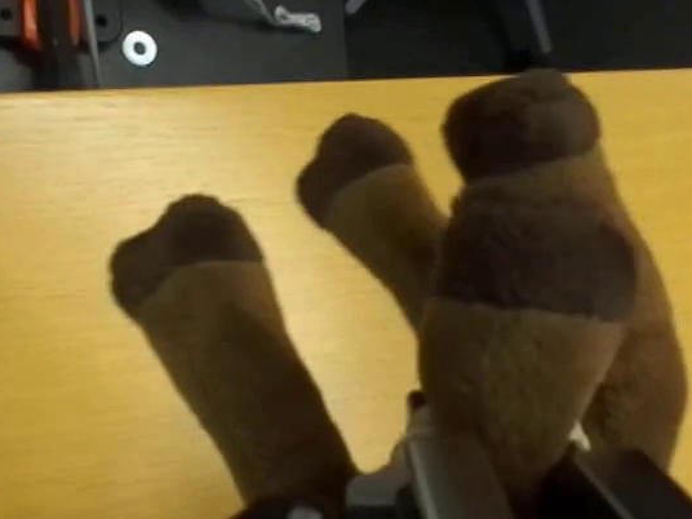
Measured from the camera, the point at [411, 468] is 5 inches away.
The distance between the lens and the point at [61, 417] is 14 inches.
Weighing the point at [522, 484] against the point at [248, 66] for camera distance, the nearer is the point at [522, 484].
